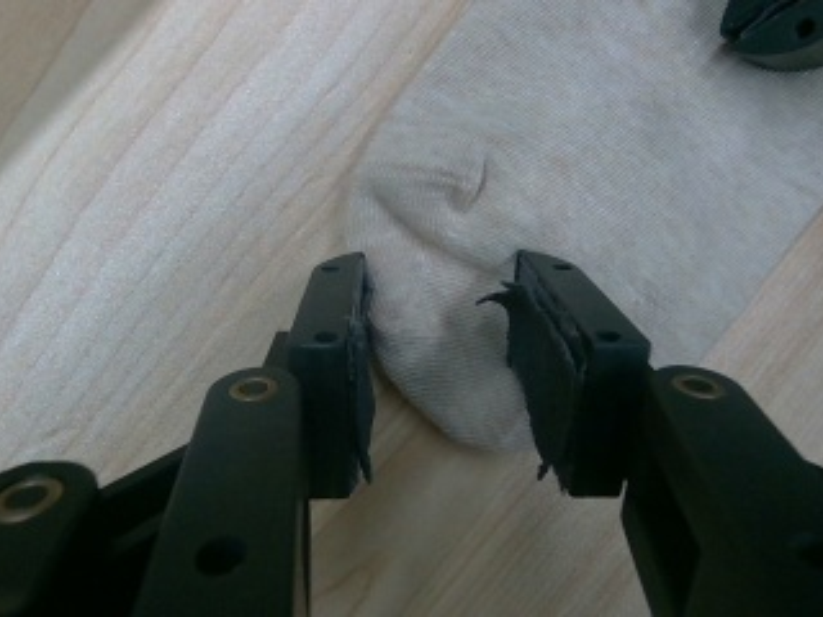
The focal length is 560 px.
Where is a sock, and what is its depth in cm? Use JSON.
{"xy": [585, 140], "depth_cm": 10.1}
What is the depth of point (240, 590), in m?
0.046
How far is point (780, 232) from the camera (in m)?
0.108
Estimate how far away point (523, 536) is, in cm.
11.1
